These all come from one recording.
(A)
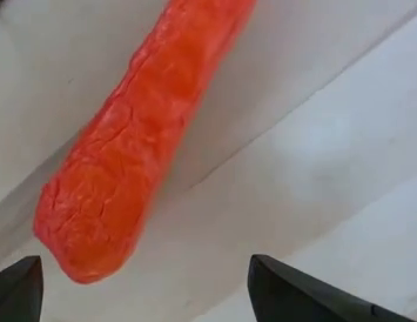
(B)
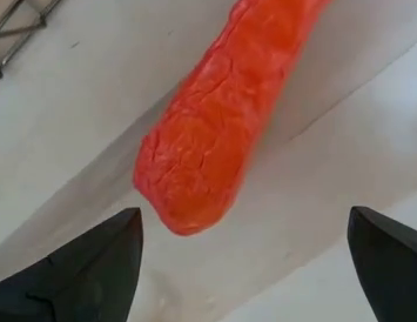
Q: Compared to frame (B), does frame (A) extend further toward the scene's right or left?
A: Right
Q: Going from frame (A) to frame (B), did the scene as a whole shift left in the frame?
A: No
